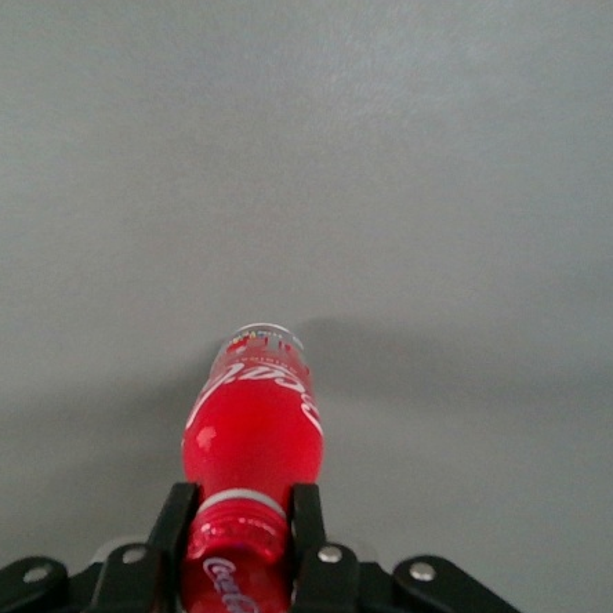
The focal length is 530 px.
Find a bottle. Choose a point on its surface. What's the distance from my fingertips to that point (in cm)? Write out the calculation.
Where the fingertips would meet: at (237, 513), depth ≈ 15.5 cm
Bottle: at (254, 434), depth ≈ 16.4 cm
Forward = object depth - fingertip depth = 16.4 - 15.5 = 0.9 cm
Right of the fingertips ≈ 0.5 cm
Down from the fingertips ≈ -2.1 cm
Straight-line distance = √(forward² + right² + down²) = √(0.9² + 0.5² + (-2.1)²) = 2.3 cm
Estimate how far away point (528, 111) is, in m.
0.313
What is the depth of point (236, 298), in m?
0.339
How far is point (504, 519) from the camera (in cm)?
37.5
